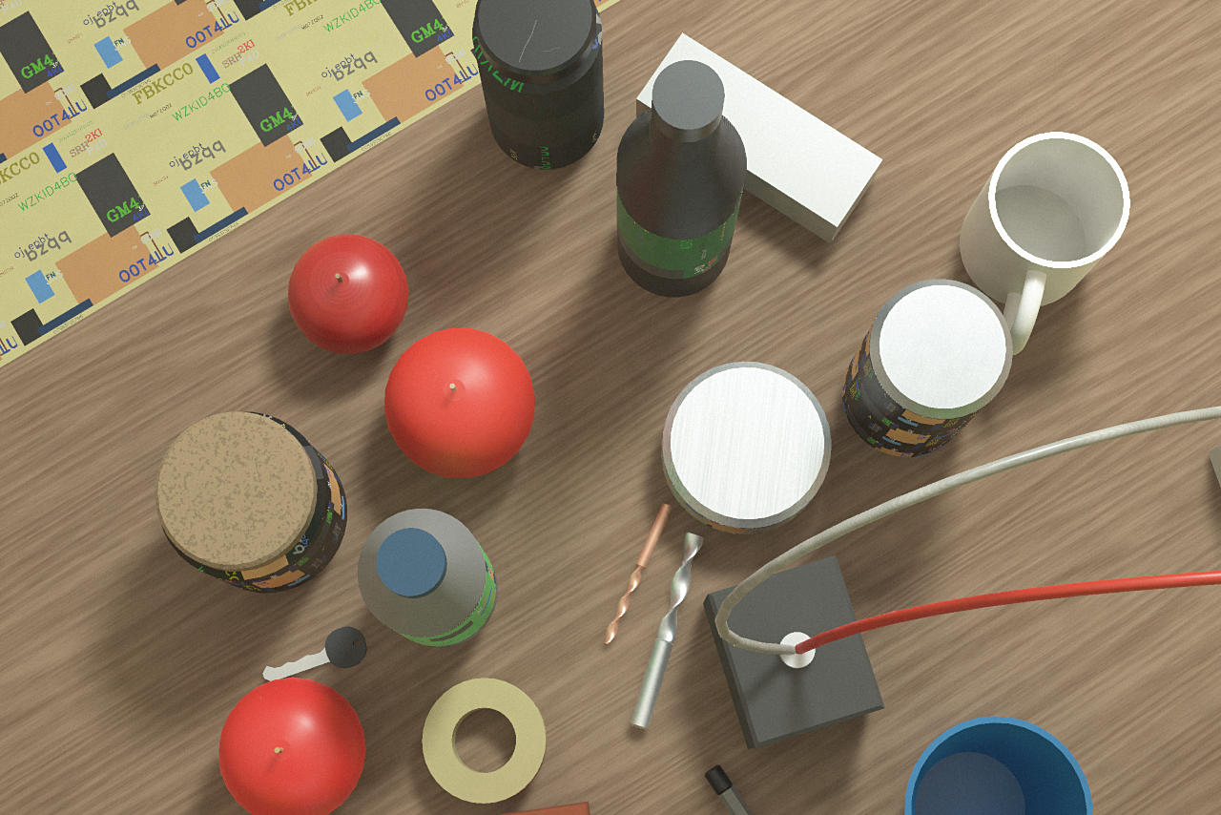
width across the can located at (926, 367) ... 6.3 centimetres
